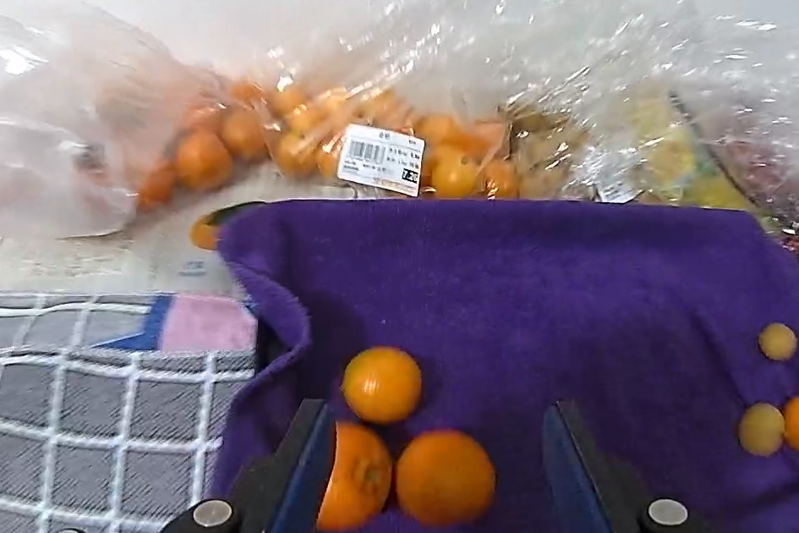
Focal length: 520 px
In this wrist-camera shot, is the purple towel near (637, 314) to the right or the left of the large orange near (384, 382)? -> Right
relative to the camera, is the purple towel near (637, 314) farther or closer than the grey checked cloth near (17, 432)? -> Farther
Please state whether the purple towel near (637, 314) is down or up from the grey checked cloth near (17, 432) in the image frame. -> Up
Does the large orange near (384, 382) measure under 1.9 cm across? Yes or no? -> No
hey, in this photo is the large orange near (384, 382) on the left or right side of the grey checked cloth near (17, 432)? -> Right
